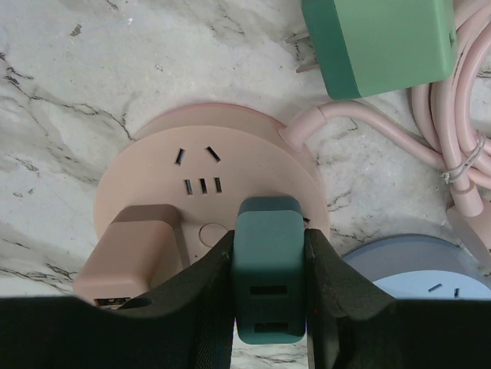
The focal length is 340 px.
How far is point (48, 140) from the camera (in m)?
0.163
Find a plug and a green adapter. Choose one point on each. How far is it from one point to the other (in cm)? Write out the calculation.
Plug: pixel (137, 258), depth ≈ 12.4 cm
Green adapter: pixel (384, 39), depth ≈ 11.1 cm
Gap in the image plane ≈ 11.4 cm
Depth gap = 12.4 - 11.1 = 1.3 cm
Distance = √(gap in the image plane² + depth gap²) = √(11.4² + 1.3²) = 11.5 cm
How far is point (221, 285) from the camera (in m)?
0.096
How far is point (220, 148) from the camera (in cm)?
13.9
